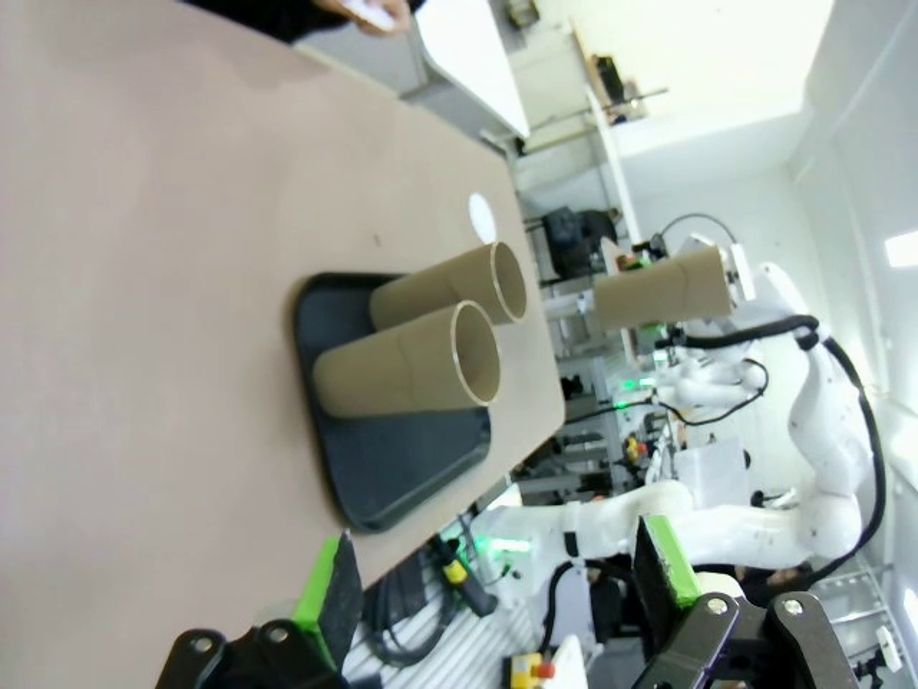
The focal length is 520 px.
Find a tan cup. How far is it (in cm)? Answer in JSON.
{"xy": [435, 362], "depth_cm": 39.2}
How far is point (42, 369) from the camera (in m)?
0.250
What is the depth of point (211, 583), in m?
0.327
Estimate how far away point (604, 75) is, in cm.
436.1
